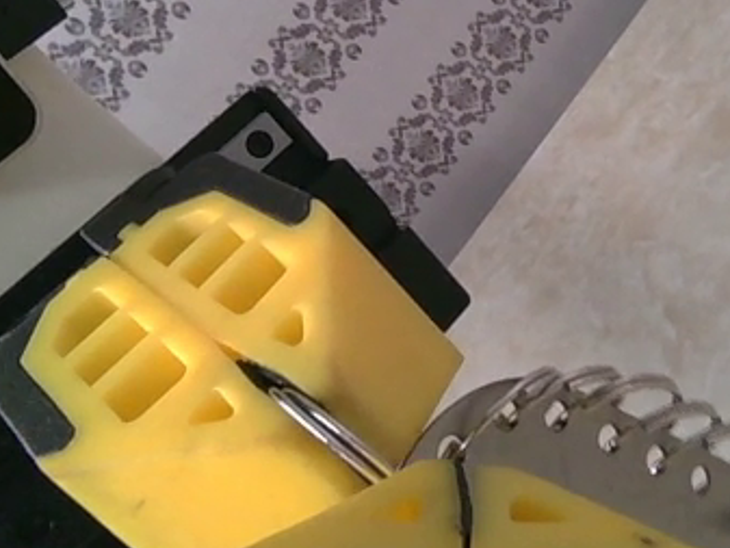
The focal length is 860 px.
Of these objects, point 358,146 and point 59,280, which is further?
point 358,146

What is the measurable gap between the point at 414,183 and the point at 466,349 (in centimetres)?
19.2

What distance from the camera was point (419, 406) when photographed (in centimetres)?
11.3

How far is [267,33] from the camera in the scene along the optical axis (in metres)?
0.723

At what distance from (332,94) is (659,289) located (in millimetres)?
359

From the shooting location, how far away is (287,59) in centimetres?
73.3

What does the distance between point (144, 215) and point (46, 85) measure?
0.111ft

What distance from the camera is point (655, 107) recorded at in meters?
0.625

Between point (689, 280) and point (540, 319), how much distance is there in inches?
5.24

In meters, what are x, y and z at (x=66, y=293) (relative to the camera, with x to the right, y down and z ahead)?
(-0.046, 0.003, 0.141)

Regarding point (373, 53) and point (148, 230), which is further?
point (373, 53)

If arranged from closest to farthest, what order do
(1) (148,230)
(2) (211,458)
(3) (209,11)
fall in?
1. (2) (211,458)
2. (1) (148,230)
3. (3) (209,11)

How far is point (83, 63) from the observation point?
27.64 inches

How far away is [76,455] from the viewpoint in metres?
0.112

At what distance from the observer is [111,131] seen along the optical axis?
0.556 ft

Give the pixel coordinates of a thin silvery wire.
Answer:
[310,425]

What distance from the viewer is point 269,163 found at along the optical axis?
184 mm

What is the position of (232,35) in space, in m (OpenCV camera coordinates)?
(-0.110, -0.201, 0.717)
